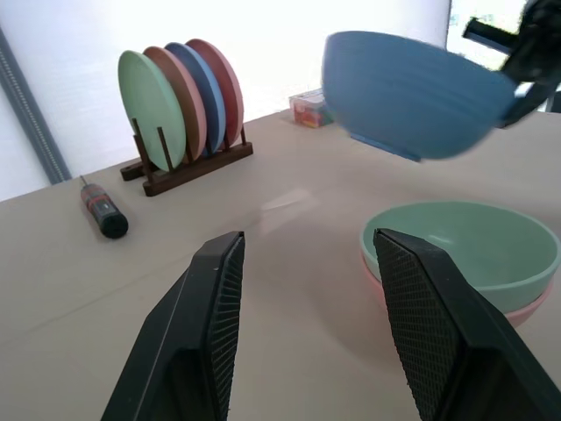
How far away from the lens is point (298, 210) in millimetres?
457

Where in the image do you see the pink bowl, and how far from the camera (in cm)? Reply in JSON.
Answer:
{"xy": [526, 309], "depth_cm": 21.2}

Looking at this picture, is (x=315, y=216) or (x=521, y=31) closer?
(x=521, y=31)

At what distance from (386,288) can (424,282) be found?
26 millimetres

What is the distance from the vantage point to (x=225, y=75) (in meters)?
0.55

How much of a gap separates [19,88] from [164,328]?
90.0 centimetres

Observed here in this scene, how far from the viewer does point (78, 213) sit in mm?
536

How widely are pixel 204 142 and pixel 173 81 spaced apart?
0.356 feet

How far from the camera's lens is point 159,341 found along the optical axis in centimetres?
6.1

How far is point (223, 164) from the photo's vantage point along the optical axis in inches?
24.76

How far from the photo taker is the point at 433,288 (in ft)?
0.22

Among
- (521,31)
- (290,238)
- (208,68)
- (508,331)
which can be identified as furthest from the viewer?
(208,68)

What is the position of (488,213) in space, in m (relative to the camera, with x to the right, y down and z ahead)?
(0.170, 0.000, 0.281)

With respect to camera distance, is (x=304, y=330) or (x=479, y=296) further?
(x=304, y=330)

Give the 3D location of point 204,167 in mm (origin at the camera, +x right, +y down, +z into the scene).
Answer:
(-133, -79, 608)

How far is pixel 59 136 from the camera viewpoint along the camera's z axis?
2.651ft

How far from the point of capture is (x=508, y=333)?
0.198ft

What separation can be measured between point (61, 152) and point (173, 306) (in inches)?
36.32
